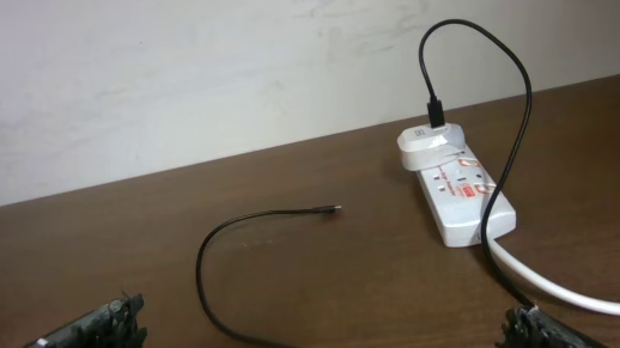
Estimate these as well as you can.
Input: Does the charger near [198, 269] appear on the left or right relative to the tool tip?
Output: Left, no doubt.
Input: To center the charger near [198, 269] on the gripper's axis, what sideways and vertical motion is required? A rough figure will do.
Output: You'd move 13 cm to the left and 18 cm down.
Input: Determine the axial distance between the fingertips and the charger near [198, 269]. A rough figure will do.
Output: Close to 25 cm.
